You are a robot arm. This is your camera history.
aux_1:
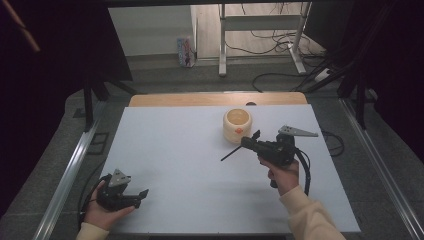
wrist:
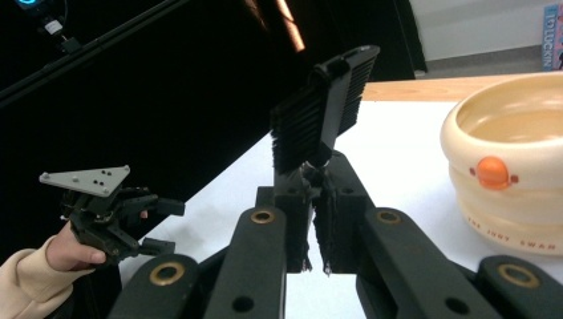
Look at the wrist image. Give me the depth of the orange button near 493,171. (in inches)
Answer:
~6.7 inches
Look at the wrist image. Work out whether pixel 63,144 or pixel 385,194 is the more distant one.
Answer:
Pixel 63,144
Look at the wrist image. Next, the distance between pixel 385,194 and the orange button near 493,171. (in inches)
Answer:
~6.1 inches
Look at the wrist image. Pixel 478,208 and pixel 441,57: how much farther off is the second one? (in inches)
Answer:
~53.8 inches
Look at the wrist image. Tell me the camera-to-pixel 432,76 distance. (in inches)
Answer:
~64.5 inches
